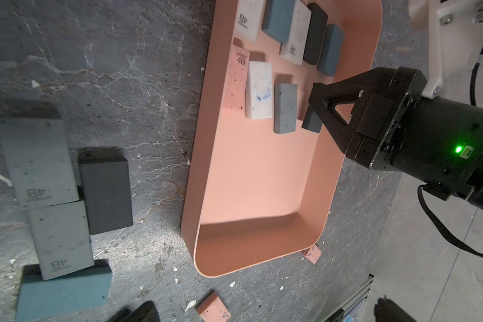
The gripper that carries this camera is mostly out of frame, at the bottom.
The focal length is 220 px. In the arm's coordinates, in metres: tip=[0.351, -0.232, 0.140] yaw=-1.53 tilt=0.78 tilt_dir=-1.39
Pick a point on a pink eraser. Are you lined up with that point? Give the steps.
Pink eraser: pixel (239, 54)
Spot straight below the gripper: (160, 214)
Offset right in the image ≈ 0.071 m
Offset up in the image ≈ 0.110 m
Image right, in the arm's axes = (cos(yaw), sin(yaw)) = (cos(-1.53), sin(-1.53)) = (0.041, -0.999)
Image up, in the arm's axes = (-sin(yaw), cos(yaw)) = (0.999, 0.041)
Move = offset right × image right + offset up × image up = 0.071 × (0.041, -0.999) + 0.110 × (0.999, 0.041) = (0.113, -0.066) m
New position = tip + move = (0.351, -0.232) + (0.113, -0.066) = (0.464, -0.298) m
Length of the move = √(0.113² + (-0.066)²) = 0.131 m
Lined up (within 0.02 m)? 0.131 ≥ 0.02, so no
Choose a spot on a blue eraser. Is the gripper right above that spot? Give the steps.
Blue eraser: pixel (78, 291)
Spot straight below the gripper: (160, 214)
Offset right in the image ≈ -0.060 m
Offset up in the image ≈ -0.031 m
Image right, in the arm's axes = (cos(yaw), sin(yaw)) = (cos(-1.53), sin(-1.53)) = (0.041, -0.999)
Image up, in the arm's axes = (-sin(yaw), cos(yaw)) = (0.999, 0.041)
Move = offset right × image right + offset up × image up = -0.060 × (0.041, -0.999) + (-0.031) × (0.999, 0.041) = (-0.033, 0.059) m
New position = tip + move = (0.351, -0.232) + (-0.033, 0.059) = (0.318, -0.173) m
Length of the move = √((-0.033)² + 0.059²) = 0.068 m
Lined up (within 0.02 m)? 0.068 ≥ 0.02, so no
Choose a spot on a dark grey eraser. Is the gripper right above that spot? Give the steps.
Dark grey eraser: pixel (31, 139)
Spot straight below the gripper: (160, 214)
Offset right in the image ≈ -0.055 m
Offset up in the image ≈ 0.063 m
Image right, in the arm's axes = (cos(yaw), sin(yaw)) = (cos(-1.53), sin(-1.53)) = (0.041, -0.999)
Image up, in the arm's axes = (-sin(yaw), cos(yaw)) = (0.999, 0.041)
Move = offset right × image right + offset up × image up = -0.055 × (0.041, -0.999) + 0.063 × (0.999, 0.041) = (0.061, 0.058) m
New position = tip + move = (0.351, -0.232) + (0.061, 0.058) = (0.412, -0.174) m
Length of the move = √(0.061² + 0.058²) = 0.084 m
Lined up (within 0.02 m)? 0.084 ≥ 0.02, so no
